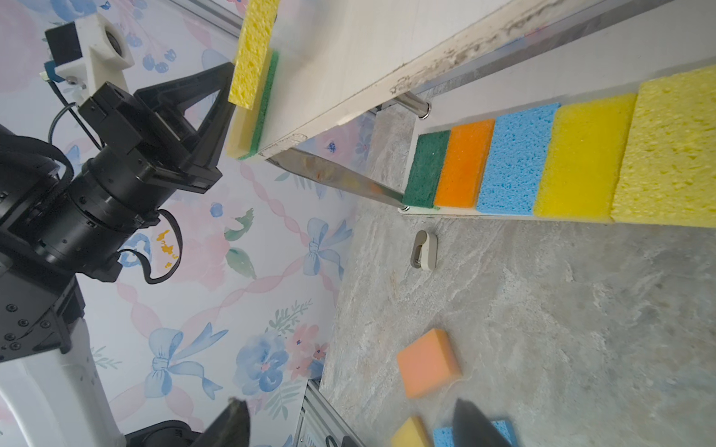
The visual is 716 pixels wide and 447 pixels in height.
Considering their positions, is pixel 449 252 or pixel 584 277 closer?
pixel 584 277

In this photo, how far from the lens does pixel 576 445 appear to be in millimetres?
332

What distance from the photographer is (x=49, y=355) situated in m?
0.245

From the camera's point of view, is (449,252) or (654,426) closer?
(654,426)

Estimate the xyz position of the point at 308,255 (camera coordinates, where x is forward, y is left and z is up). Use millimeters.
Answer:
(799, 133, -81)

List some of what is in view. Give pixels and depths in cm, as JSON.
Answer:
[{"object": "shelf", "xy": [362, 38], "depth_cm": 18.9}]

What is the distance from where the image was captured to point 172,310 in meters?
0.630

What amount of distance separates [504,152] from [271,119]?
0.286 m

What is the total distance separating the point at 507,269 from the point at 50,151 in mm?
516

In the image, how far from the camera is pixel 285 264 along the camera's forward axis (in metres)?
0.766

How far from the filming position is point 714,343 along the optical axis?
277 mm

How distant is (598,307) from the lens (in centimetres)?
35.0

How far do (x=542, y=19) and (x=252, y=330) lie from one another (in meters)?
0.760

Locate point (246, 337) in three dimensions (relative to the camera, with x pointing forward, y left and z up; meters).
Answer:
(0.718, 0.270, -0.257)

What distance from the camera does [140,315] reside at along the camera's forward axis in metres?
0.597

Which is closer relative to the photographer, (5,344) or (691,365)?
(5,344)

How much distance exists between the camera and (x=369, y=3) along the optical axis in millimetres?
190

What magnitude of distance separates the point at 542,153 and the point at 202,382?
762mm
